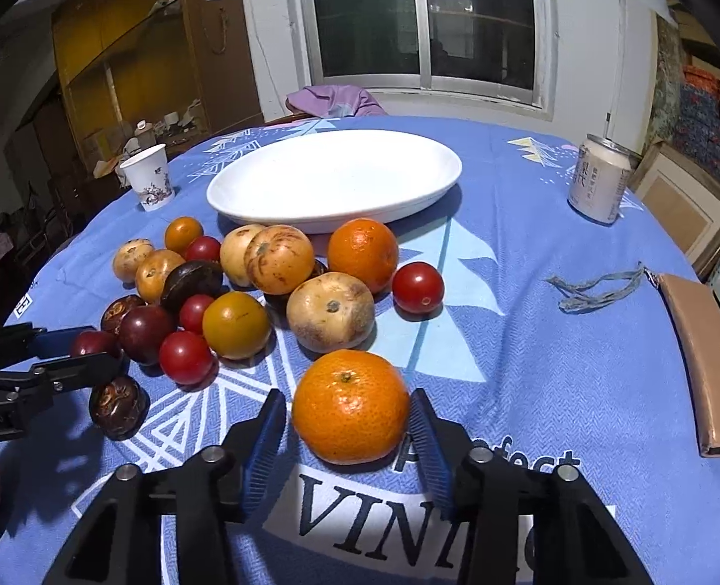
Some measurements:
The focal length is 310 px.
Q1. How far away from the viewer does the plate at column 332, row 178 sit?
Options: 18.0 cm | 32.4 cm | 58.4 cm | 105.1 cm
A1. 32.4 cm

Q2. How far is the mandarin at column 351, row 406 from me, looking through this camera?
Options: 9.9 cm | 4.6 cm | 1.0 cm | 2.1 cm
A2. 9.9 cm

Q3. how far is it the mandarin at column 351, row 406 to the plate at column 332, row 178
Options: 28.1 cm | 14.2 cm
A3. 28.1 cm

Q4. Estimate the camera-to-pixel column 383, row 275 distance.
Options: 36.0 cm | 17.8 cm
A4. 17.8 cm

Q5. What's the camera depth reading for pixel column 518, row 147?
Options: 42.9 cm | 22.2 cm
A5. 42.9 cm

